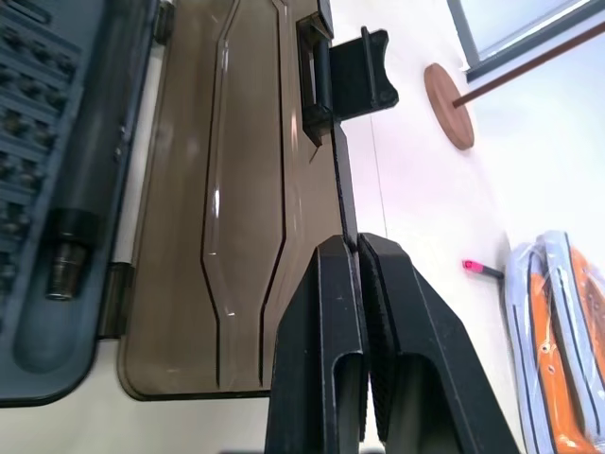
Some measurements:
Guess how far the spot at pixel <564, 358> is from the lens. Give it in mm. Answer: 384 millimetres
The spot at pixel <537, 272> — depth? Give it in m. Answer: 0.435 metres
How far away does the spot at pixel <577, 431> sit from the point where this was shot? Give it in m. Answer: 0.361 metres
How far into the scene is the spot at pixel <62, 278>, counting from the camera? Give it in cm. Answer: 12.9 centimetres
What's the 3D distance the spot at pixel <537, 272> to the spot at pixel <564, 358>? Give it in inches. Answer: 3.9 inches
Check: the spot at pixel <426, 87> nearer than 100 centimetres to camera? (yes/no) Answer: yes
